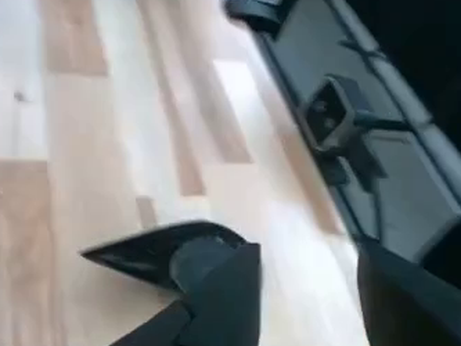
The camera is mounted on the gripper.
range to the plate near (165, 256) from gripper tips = 0.135 m
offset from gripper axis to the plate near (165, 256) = 0.064 m left, 0.055 m down
